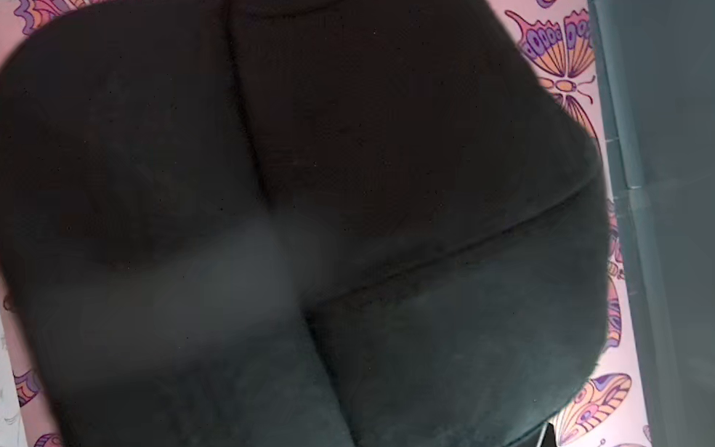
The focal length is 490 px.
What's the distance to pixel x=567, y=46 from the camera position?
Approximately 83.7 cm.
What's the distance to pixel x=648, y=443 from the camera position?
Approximately 94.1 cm.
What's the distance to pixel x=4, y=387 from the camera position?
Approximately 50.7 cm.
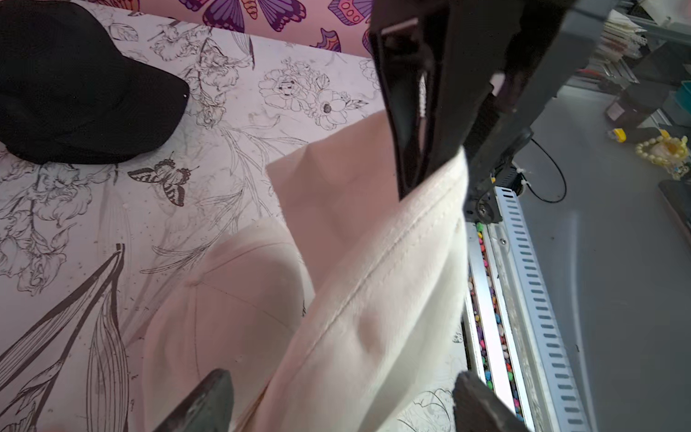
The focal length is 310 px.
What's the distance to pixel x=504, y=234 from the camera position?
Approximately 47.6 cm.
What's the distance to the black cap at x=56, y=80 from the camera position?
Approximately 35.1 cm.
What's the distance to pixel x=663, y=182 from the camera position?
Approximately 56.9 cm.
